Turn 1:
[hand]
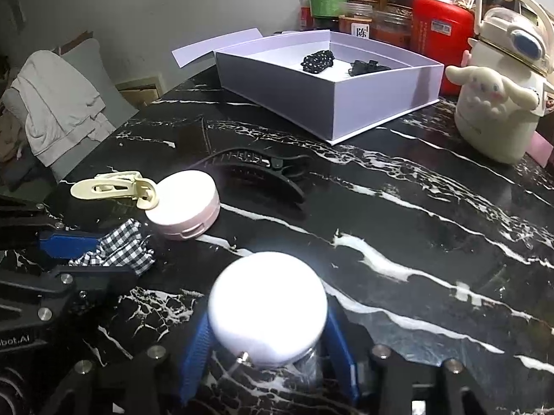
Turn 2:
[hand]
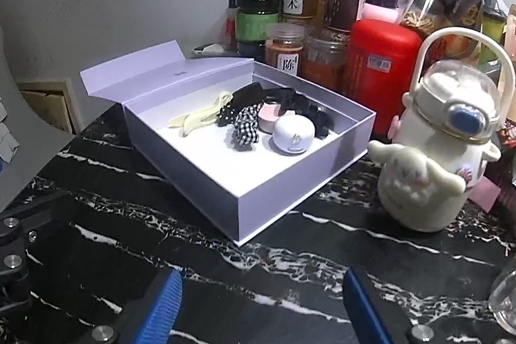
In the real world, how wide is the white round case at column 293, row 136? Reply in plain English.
Maybe 4.9 centimeters.
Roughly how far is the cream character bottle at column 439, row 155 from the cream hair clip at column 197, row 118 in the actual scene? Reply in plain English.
Estimated: 29.5 centimeters.
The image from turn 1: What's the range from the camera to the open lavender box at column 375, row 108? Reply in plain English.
Looks like 21.0 centimeters.
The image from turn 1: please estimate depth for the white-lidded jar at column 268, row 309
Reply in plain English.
Looks like 9.3 centimeters.
